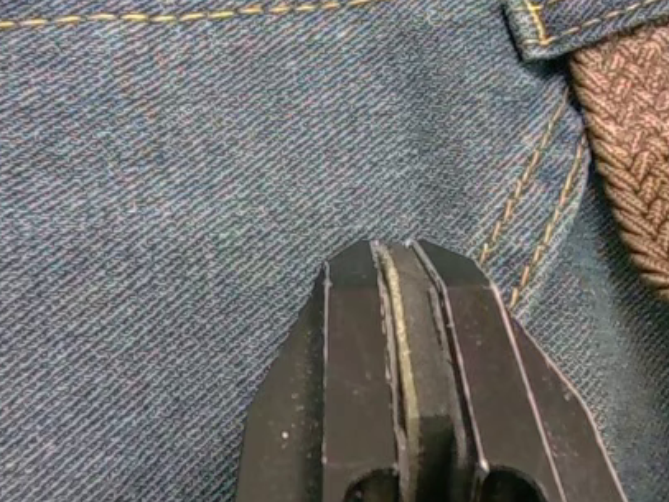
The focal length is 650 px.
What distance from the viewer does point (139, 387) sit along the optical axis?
8.8cm

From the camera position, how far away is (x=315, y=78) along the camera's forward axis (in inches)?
3.97

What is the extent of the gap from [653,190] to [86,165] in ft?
0.28

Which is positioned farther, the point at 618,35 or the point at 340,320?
the point at 618,35

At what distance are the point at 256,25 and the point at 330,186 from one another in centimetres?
2.7

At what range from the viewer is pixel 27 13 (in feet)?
0.30

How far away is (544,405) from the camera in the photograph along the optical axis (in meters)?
0.06

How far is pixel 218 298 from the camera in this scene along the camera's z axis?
0.303 ft

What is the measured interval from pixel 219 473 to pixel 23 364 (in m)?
0.03

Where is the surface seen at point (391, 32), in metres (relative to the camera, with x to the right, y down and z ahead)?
(0.009, -0.036, 0.104)

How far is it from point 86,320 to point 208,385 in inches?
0.72

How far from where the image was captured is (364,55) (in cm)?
10.3

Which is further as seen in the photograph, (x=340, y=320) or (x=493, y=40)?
(x=493, y=40)

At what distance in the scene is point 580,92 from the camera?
106 millimetres

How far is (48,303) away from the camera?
0.09 meters

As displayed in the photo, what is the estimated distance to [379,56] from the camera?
0.339 feet

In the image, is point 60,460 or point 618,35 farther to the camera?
point 618,35

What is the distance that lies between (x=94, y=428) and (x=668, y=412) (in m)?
0.08

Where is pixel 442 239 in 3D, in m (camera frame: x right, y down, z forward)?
(0.017, -0.002, 0.100)

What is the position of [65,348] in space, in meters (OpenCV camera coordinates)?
(-0.035, 0.012, 0.087)

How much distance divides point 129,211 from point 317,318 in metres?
0.04
